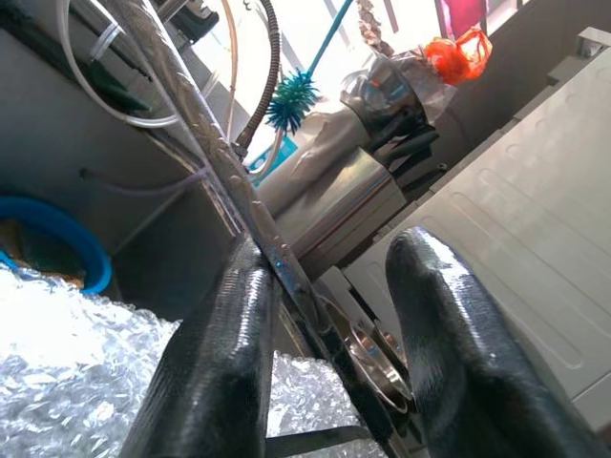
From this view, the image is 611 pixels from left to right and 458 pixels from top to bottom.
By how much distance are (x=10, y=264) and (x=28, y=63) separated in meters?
0.230

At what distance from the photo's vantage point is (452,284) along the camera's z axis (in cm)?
7.0

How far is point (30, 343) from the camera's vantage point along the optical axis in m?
0.126

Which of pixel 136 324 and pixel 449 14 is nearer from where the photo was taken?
pixel 136 324

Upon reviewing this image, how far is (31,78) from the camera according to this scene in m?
0.438

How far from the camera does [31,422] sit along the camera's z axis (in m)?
0.112

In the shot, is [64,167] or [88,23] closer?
[88,23]

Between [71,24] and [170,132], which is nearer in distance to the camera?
[71,24]

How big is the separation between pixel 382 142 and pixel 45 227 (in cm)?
53.0

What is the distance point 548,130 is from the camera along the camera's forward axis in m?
0.855

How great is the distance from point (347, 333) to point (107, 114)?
45.1cm

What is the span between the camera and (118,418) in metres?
0.133

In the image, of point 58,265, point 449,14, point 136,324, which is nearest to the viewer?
point 136,324

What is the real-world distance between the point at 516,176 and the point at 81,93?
83.9 centimetres

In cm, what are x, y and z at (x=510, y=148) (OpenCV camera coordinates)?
(46.7, -18.6, 87.0)

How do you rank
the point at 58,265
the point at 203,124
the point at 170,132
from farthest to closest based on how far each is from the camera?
the point at 170,132
the point at 58,265
the point at 203,124

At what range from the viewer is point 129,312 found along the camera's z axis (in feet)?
0.573

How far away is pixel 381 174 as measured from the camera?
0.610 meters

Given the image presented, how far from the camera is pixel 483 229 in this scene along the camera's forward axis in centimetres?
82.1

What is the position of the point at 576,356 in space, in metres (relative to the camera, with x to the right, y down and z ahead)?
(0.467, 0.224, 0.655)

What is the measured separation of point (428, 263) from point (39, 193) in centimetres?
60.5

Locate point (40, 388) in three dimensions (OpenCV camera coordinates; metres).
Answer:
(-0.085, 0.051, 0.119)

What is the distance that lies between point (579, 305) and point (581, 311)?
11 mm
